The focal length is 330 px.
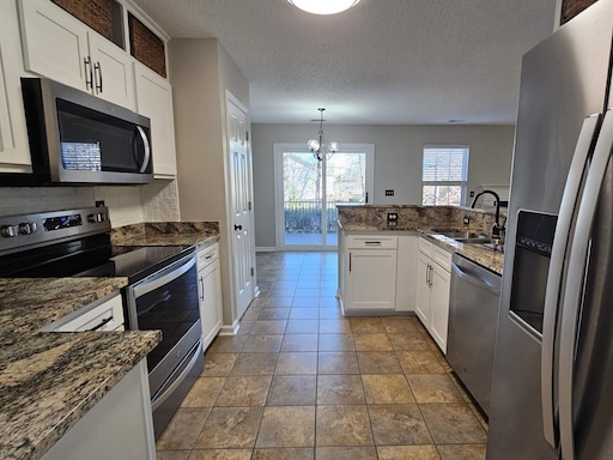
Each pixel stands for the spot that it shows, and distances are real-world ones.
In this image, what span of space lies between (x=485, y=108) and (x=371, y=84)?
87.9 inches

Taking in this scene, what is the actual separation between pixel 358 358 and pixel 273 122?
4.86 metres

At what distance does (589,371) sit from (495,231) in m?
1.75

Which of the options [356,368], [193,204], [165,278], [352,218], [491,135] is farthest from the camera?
[491,135]

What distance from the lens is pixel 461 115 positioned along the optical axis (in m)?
5.34

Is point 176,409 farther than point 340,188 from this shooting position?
No

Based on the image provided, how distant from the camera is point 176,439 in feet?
5.85

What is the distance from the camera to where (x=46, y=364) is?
75 cm

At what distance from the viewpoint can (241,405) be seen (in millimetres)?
2021

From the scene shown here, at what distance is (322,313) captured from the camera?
3.41 m

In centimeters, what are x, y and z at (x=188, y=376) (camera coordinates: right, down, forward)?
(-75, 94, 216)

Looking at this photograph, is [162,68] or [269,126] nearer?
[162,68]

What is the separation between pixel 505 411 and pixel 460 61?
9.74ft

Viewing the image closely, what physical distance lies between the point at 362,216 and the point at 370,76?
58.2 inches

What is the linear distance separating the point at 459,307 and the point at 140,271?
6.06ft

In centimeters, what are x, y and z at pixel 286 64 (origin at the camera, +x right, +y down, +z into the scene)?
(-17, -156, 313)

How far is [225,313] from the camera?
2.97m

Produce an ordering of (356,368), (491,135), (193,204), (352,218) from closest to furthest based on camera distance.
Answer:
(356,368) < (193,204) < (352,218) < (491,135)

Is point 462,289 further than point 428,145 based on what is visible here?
No

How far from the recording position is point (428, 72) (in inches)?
129

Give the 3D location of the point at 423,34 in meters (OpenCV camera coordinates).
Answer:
(0.89, -1.47, 2.43)

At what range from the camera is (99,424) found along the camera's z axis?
0.72 m

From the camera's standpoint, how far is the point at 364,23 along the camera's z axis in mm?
2298
